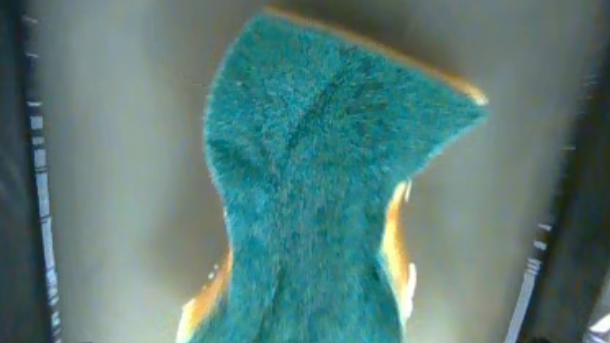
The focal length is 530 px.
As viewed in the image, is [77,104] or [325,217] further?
[77,104]

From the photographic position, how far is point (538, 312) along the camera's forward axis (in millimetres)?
183

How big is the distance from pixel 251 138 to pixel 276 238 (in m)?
0.031

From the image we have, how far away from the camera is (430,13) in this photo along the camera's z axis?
0.157 metres

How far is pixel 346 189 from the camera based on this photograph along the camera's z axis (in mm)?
151

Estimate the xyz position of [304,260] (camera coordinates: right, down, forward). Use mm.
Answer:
(0, 27, 160)

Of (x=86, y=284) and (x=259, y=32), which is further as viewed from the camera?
(x=86, y=284)

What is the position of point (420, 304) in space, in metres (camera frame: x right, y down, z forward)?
(0.042, 0.049, 0.194)

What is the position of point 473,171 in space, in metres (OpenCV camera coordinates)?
(0.055, 0.000, 0.174)

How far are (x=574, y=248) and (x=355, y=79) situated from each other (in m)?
0.096

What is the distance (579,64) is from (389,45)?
2.27 inches

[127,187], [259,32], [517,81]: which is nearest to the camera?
[259,32]

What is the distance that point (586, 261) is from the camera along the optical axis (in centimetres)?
17.1

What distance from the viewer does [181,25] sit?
165mm

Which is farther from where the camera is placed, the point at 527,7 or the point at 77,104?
the point at 77,104

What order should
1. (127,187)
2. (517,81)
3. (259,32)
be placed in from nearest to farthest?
(259,32)
(517,81)
(127,187)

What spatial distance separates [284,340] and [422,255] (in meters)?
0.056

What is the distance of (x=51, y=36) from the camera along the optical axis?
0.169 meters

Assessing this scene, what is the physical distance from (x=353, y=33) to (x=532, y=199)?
8.1 cm

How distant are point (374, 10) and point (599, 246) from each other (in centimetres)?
10.8

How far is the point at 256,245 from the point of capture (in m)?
0.158

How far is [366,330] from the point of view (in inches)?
6.57

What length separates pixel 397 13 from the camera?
6.23 inches
